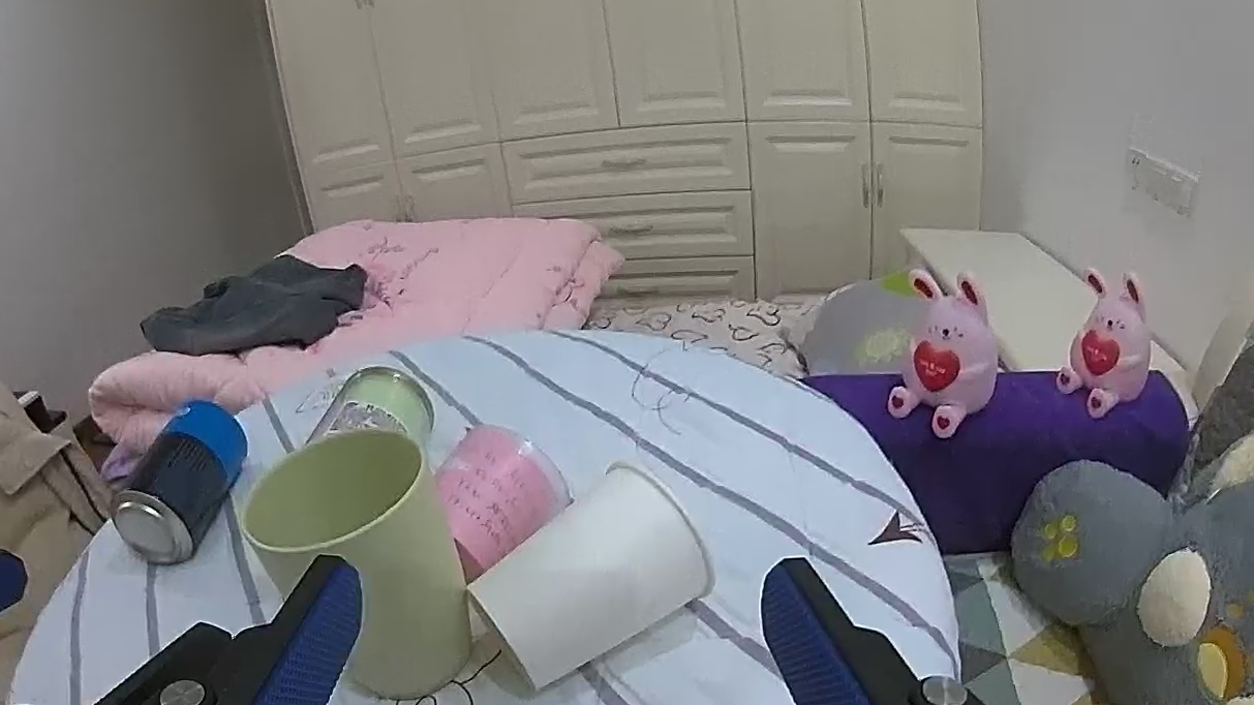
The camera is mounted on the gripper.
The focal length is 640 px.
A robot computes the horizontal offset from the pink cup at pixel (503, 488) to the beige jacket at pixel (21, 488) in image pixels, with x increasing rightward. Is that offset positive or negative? negative
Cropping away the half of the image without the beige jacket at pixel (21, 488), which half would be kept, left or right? left
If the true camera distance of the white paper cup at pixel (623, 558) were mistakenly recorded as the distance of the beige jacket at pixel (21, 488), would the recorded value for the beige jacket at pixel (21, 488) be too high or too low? too low
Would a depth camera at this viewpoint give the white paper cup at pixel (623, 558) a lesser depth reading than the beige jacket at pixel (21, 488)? yes
